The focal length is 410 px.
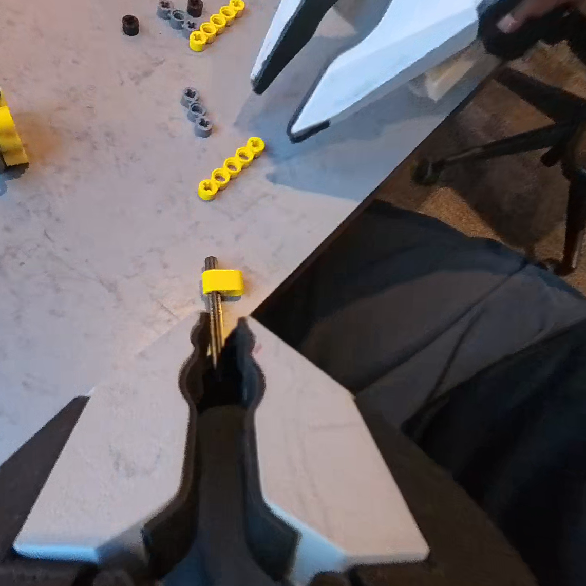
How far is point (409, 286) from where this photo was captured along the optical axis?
0.31m

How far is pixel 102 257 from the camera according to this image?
149mm

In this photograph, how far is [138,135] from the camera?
7.00 inches

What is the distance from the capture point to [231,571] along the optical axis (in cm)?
20.5

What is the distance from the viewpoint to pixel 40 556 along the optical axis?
0.170 feet

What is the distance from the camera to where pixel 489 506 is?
17.7 centimetres

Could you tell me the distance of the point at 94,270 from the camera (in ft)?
0.48

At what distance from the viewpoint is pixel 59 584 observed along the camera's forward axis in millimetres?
49

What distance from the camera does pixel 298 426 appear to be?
8.5 centimetres
